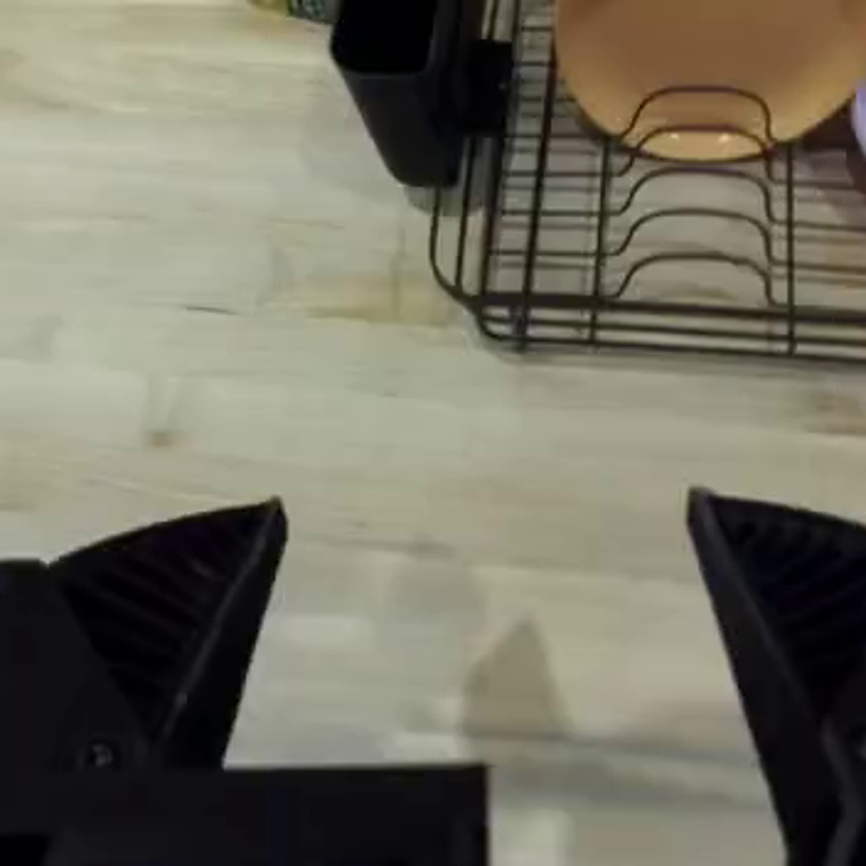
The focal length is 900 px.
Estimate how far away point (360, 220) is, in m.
0.563
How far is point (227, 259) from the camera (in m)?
0.562
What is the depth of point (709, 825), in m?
0.443
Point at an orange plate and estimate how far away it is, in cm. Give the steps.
Position in the image: (788, 50)
Edge pixels: (564, 79), (862, 79)
Apparent size = 862 - 564 = 298 px
Actual size ~ 16.5 cm
Depth = focal length * actual size / apparent size = 900 * 16.5 / 298 = 49.8 cm
